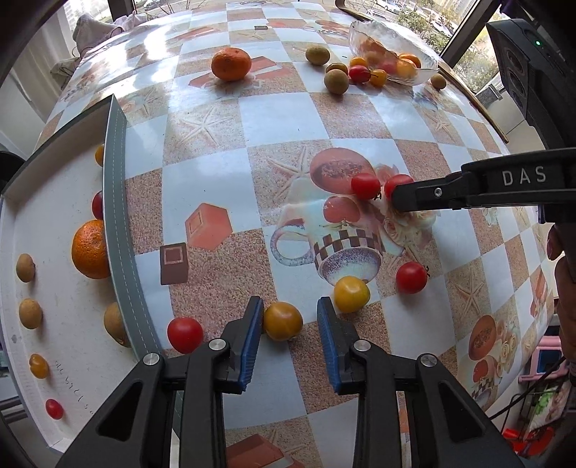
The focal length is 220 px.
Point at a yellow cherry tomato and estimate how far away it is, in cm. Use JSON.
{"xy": [283, 321], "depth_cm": 11.0}
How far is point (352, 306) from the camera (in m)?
0.122
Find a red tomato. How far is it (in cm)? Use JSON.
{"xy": [184, 334], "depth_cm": 10.2}
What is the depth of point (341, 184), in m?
0.151
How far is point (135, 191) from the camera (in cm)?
13.2
